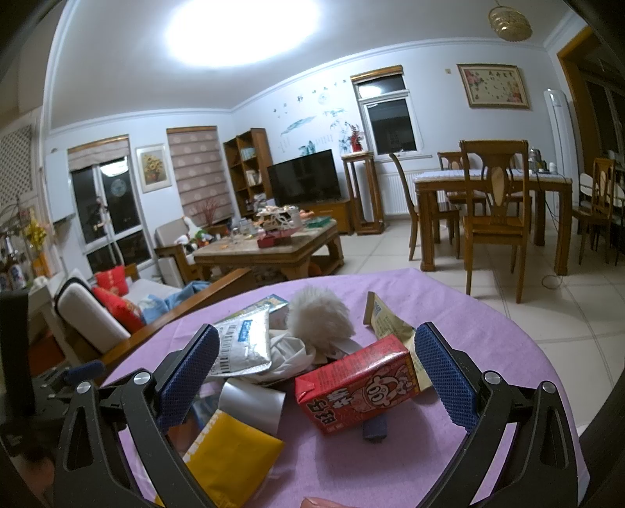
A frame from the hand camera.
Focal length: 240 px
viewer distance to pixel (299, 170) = 3.51 m.
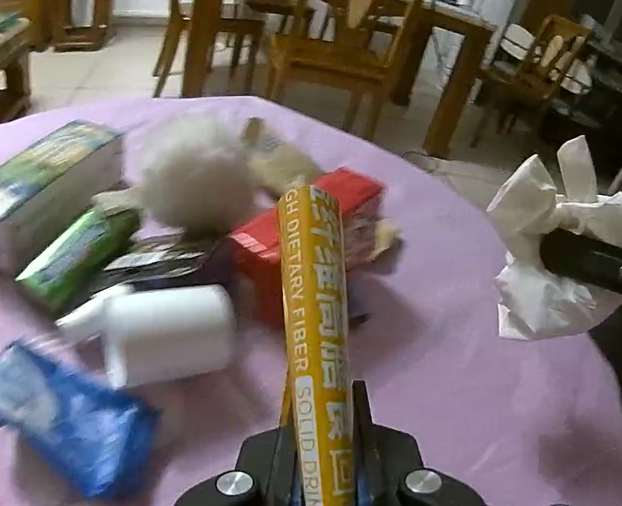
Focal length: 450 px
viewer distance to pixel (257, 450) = 0.09 m.
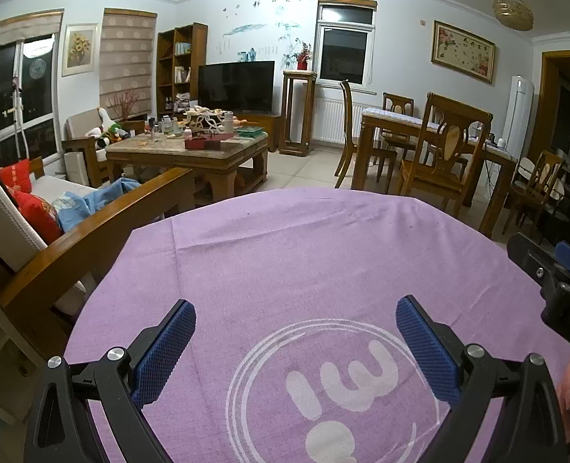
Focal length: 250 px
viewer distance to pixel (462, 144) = 1.17 m.
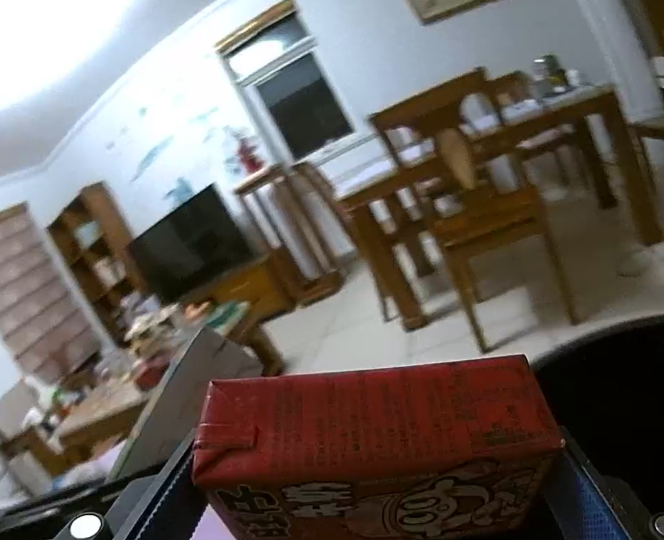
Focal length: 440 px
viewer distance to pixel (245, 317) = 2.38 m.
